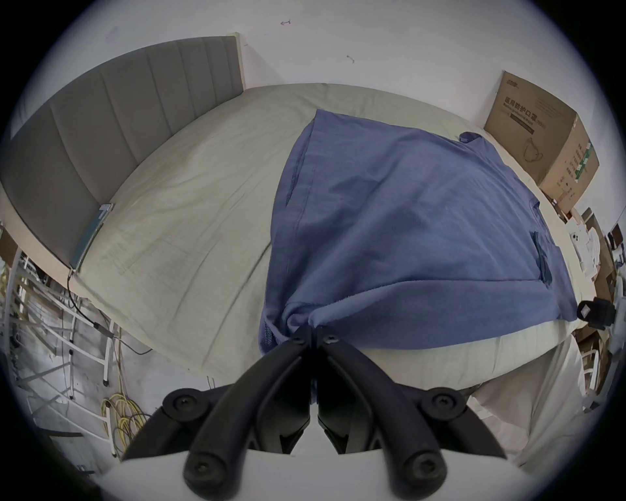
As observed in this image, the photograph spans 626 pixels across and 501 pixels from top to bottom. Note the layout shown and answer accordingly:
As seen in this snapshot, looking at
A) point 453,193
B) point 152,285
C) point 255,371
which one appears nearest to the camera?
point 255,371

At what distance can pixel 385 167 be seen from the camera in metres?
0.242

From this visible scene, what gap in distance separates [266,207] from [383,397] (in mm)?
198

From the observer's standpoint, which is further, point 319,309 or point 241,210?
point 241,210

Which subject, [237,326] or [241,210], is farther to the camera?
[241,210]

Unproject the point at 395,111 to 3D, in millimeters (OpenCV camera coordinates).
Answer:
(266, -450, 448)

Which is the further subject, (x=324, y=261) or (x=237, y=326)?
(x=324, y=261)

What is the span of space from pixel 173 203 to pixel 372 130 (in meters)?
0.375

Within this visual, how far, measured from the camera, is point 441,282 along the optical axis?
15.6 cm

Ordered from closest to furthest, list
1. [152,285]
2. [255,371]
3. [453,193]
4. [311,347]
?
[255,371], [311,347], [152,285], [453,193]

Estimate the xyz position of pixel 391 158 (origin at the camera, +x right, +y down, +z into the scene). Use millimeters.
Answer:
(124, -149, 256)

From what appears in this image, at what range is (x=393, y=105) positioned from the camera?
50.2 cm

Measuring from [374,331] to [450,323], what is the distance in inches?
3.23

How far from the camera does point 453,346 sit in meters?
0.119

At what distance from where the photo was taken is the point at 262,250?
17.0cm

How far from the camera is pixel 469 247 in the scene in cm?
17.8

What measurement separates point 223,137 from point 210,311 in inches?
14.52

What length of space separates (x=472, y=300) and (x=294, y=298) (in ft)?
0.609

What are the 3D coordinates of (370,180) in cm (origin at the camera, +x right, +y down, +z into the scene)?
(7.5, -9.2, 22.5)

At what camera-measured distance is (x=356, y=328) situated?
0.137 meters

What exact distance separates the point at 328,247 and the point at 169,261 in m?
0.171

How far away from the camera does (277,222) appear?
18.3cm

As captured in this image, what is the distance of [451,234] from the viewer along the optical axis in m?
0.188
